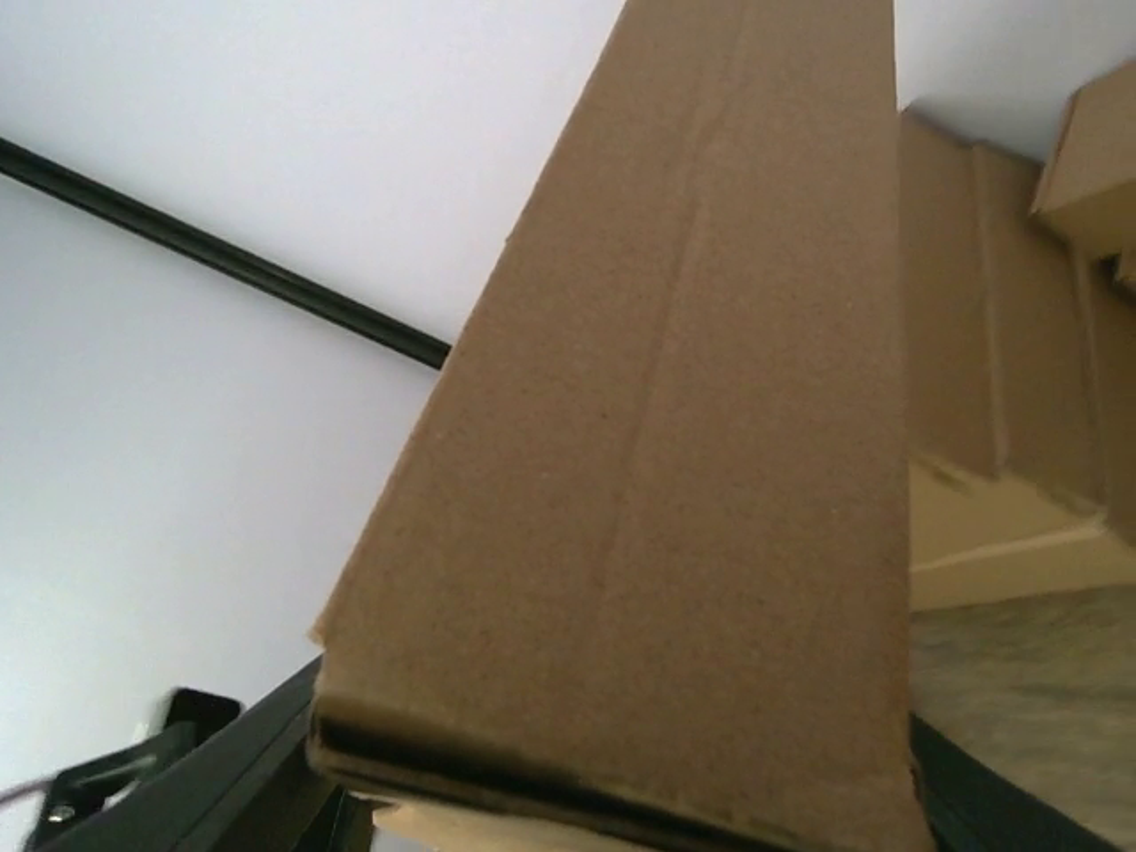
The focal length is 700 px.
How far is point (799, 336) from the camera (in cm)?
8.6
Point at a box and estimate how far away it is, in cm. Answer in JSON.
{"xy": [1087, 194], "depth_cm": 37.7}
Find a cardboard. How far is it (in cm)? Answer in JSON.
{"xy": [616, 613], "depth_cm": 6.4}
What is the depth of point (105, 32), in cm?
60.8
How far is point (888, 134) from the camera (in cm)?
11.3
